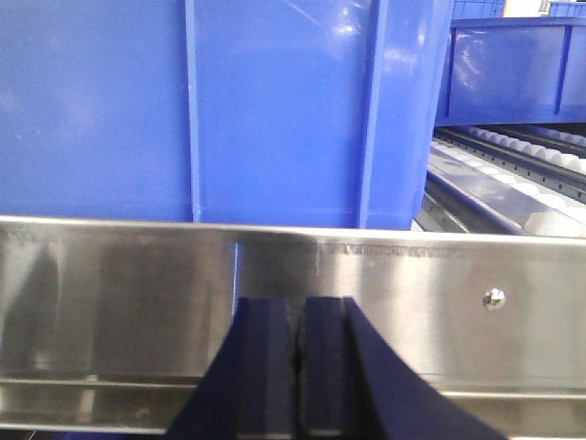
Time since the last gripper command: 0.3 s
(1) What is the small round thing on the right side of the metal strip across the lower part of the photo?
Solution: A bolt or screw head
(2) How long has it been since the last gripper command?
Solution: 0.3 s
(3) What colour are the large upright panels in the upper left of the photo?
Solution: Blue
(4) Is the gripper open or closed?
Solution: Closed, or nearly so
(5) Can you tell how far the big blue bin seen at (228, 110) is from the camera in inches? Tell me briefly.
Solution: The camera is separated from the big blue bin seen at (228, 110) by 7.9 inches.
